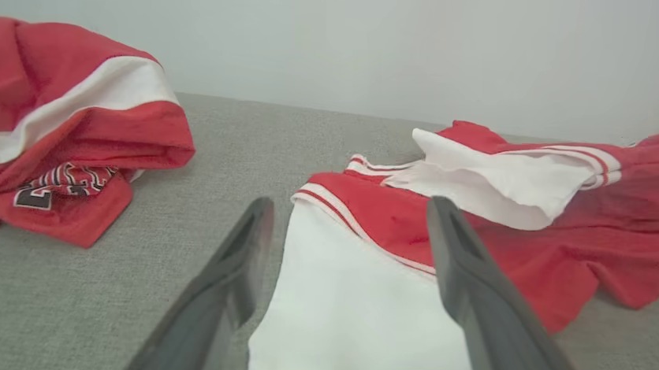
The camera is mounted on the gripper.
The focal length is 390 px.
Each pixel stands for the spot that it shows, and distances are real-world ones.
direct distance the spot at <333, 286>–the spot at <166, 201>:
134 mm
farther from camera (the spot at <491, 212> vs the spot at <333, 286>):
The spot at <491, 212>
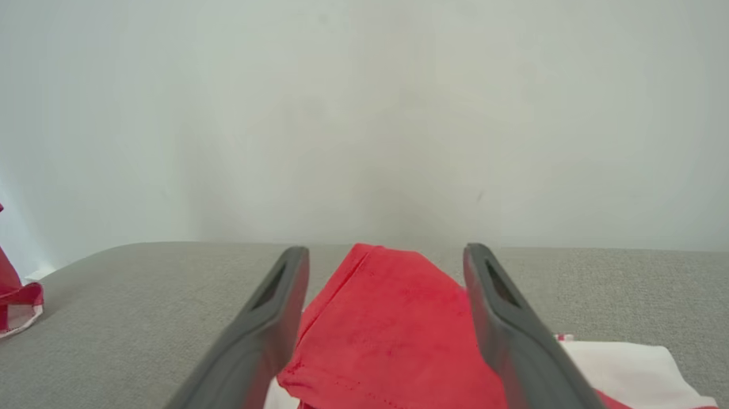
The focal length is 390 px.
direct distance the spot at <354, 277>–the spot at <45, 206>:
1050 mm
farther from camera (the spot at <718, 13> vs the spot at <631, 232>):
The spot at <631, 232>
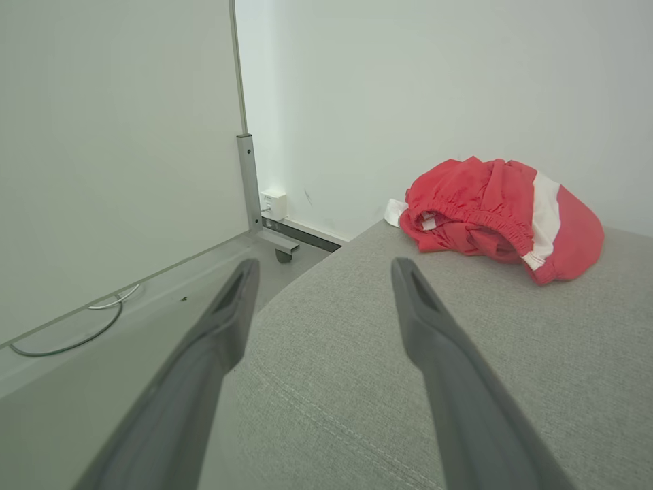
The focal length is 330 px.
direct distance the spot at <377, 405>–the spot at <298, 431>:
61 mm
farther from camera (the spot at <217, 47> vs the spot at <269, 28>):
The spot at <269, 28>
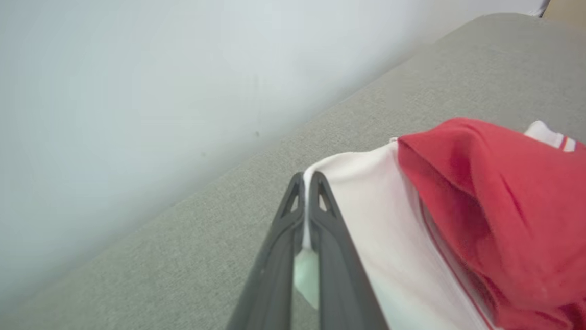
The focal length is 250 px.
direct distance the spot at <218, 158>–the spot at <488, 25>:
562 mm
farther from camera (the spot at <423, 109> vs the spot at <502, 68>):
The spot at <502, 68>
